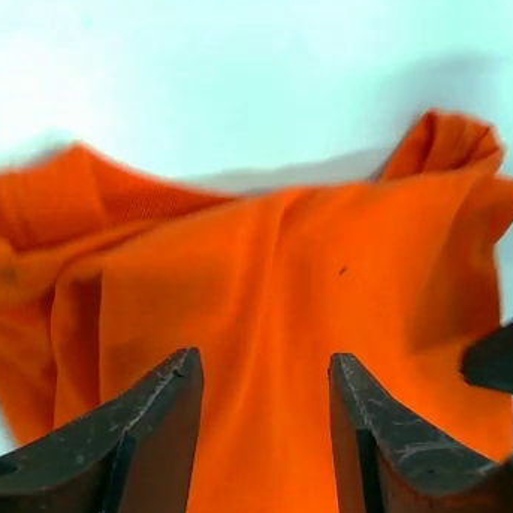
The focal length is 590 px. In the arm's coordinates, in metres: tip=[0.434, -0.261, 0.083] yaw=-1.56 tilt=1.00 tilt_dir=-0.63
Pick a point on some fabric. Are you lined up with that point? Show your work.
Fabric: at (97, 266)
Where the gripper would land, going straight down: (185, 342)
Offset right in the image: about -0.025 m
Offset up in the image: about 0.024 m
Image right, in the arm's axes = (cos(yaw), sin(yaw)) = (cos(-1.56), sin(-1.56)) = (0.011, -1.000)
Image up, in the arm's axes = (-sin(yaw), cos(yaw)) = (1.000, 0.011)
Move = offset right * image right + offset up * image up = -0.025 * (0.011, -1.000) + 0.024 * (1.000, 0.011) = (0.024, 0.025) m
Target = tip + move = (0.434, -0.261) + (0.024, 0.025) = (0.458, -0.236) m
Length of the move = sqrt(0.024^2 + 0.025^2) = 0.035 m
Lined up (within 0.02 m)? 0.035 >= 0.02, so no
